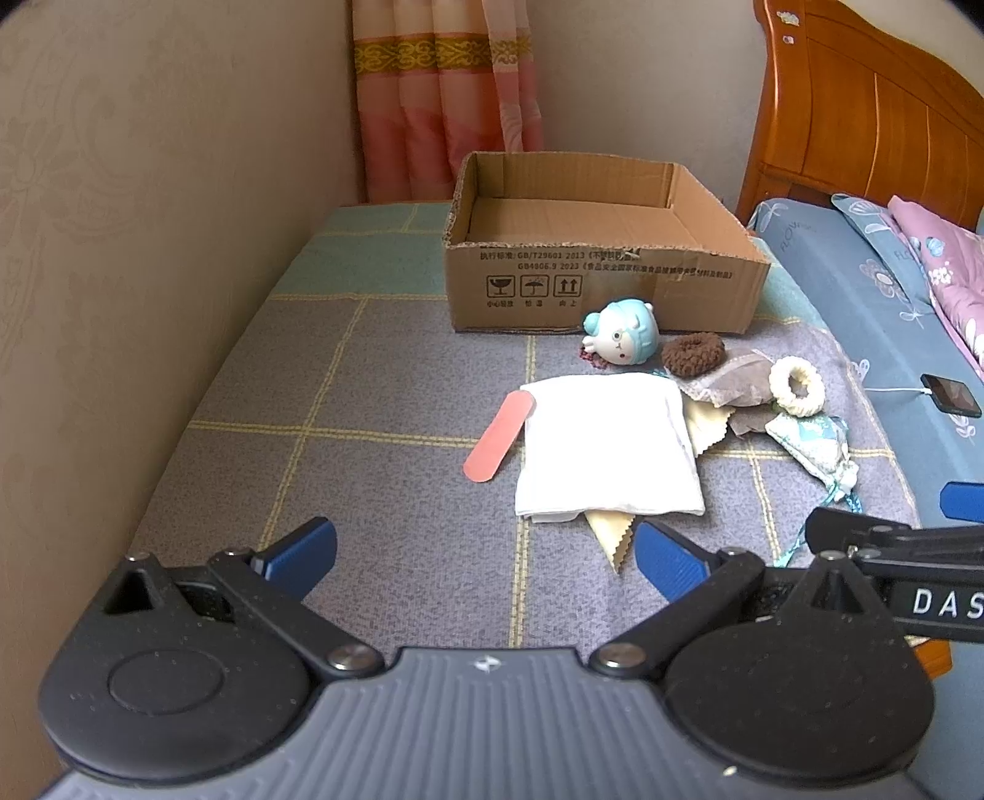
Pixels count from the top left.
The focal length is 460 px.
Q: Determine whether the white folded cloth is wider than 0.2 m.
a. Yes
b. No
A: b. No
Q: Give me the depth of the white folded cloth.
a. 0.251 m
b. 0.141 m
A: a. 0.251 m
